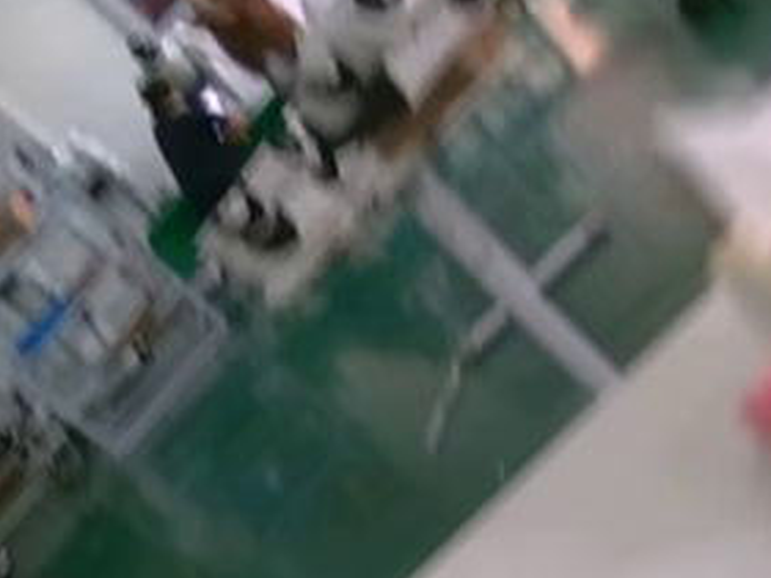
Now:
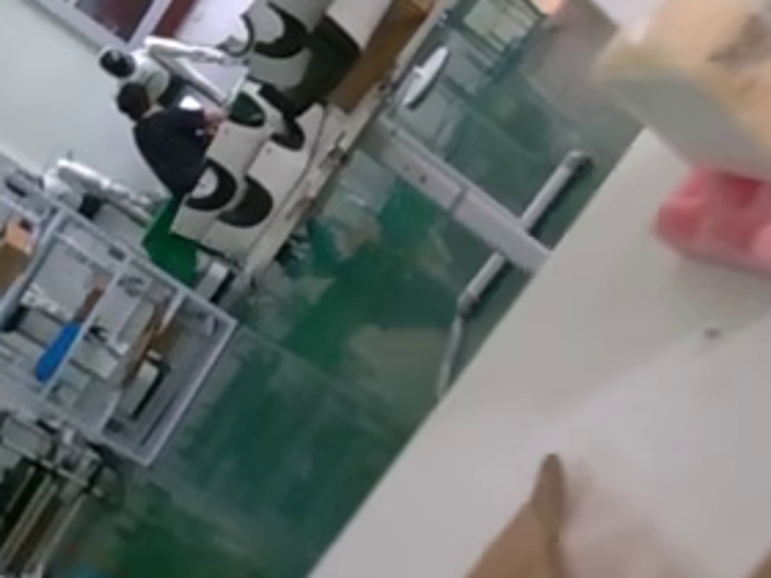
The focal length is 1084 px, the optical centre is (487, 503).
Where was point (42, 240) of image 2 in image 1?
[44, 214]
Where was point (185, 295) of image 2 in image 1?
[182, 291]
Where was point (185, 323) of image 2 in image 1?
[179, 319]
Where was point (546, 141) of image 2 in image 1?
[558, 192]
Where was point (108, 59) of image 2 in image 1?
[135, 41]
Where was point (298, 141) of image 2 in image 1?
[332, 176]
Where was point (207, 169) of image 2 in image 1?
[234, 187]
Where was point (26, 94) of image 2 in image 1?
[47, 65]
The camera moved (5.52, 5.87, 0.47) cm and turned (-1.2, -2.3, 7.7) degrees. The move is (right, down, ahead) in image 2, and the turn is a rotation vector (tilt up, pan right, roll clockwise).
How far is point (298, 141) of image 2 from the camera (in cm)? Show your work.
In image 1: (332, 176)
Lens distortion: small
Without the rotation = (332, 176) rotated by (1.2, 2.3, -7.7) degrees = (331, 174)
Shift in x = 331 − 298 = 33 px
Pixels from centre = 331 − 487 = -156 px
Depth = (focal length × move right − pixels from centre × move ahead) ÷ shift = (1084 × 5.52 − (-156) × 0.47) ÷ 33 = (5983.68 − (-73.32)) ÷ 33 = 6057 ÷ 33 = 183.5 cm
